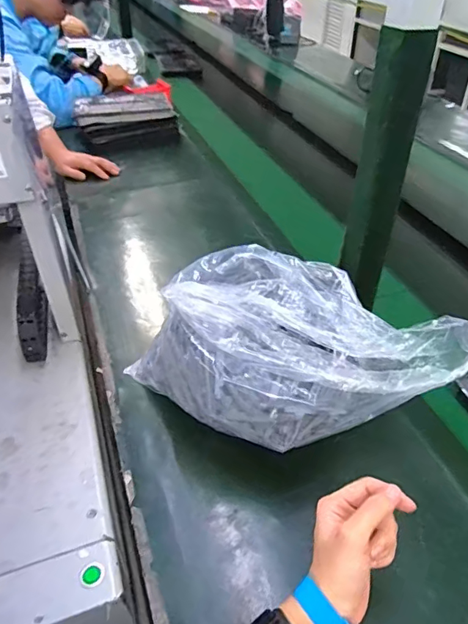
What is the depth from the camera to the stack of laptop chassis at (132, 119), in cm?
135.4
